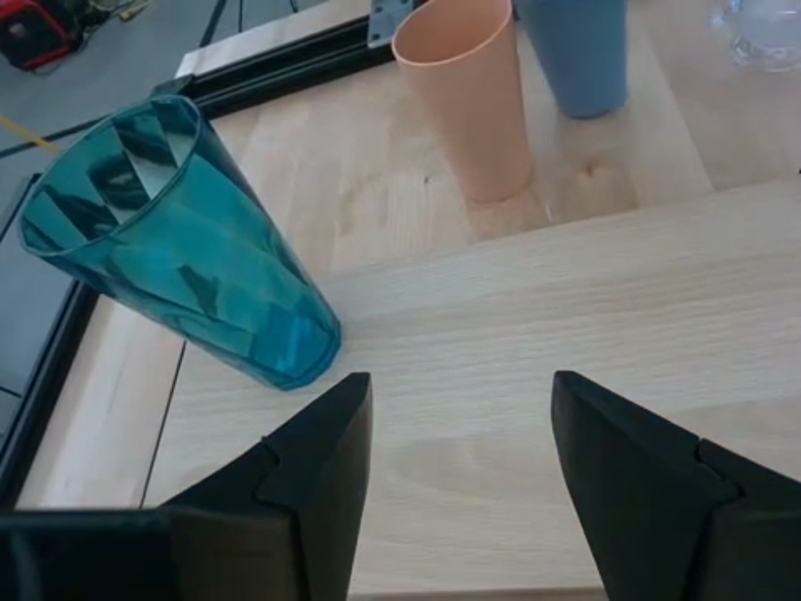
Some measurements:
Describe the orange cup's position with the gripper's fingertips as the reference point: three values x, y, z in centimetres, camera axes x right, y down, z forward.
Answer: [3.2, -13.7, 24.1]
How would the fingertips need to move, in centimetres along the camera axes x right, y down, z forward, to reach the teal tumbler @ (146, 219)? Give x, y, z.
Answer: [-10.9, -5.1, 8.9]
